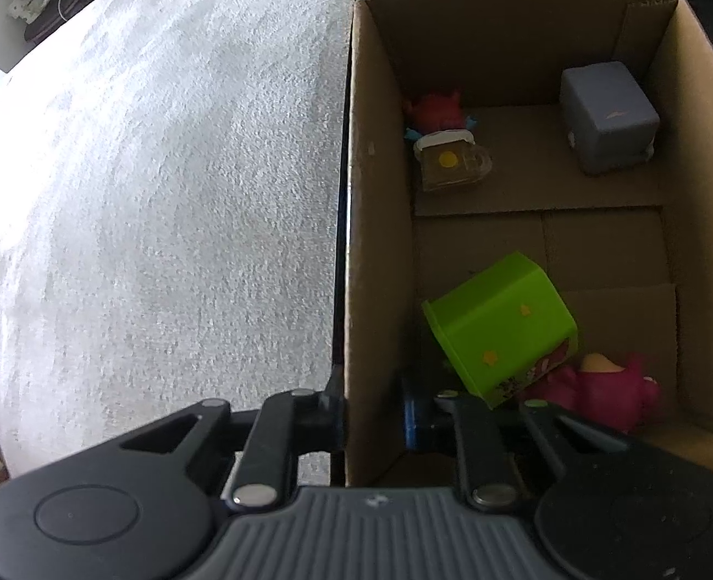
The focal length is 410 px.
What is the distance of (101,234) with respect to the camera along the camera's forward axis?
310 millimetres

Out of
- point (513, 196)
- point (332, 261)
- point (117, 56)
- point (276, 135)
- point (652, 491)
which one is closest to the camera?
point (652, 491)

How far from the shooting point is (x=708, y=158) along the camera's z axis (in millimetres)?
117

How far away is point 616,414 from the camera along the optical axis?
0.431 ft

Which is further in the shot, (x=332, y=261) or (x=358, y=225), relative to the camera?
(x=332, y=261)

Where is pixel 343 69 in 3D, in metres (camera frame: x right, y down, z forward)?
(-0.010, -0.151, 0.253)

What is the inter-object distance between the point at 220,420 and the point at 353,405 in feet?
0.124

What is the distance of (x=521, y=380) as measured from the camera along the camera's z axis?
0.458ft

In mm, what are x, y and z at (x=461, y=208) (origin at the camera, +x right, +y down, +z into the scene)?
(52, -40, 195)

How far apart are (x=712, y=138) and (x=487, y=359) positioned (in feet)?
0.437

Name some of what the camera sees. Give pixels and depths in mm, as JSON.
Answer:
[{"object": "open cardboard box", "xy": [375, 241], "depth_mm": 134}, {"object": "pink plush toy", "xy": [606, 389], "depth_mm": 135}, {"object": "green box", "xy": [502, 321], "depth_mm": 136}, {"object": "grey cube", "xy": [609, 122], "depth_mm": 141}]

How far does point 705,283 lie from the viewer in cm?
13.0

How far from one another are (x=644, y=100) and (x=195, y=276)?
27.6 cm

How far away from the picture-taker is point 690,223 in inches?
5.48

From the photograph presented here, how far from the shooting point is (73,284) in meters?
0.316

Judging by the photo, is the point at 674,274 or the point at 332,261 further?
the point at 332,261

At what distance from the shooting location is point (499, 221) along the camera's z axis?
19.2 centimetres

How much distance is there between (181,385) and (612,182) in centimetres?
28.2
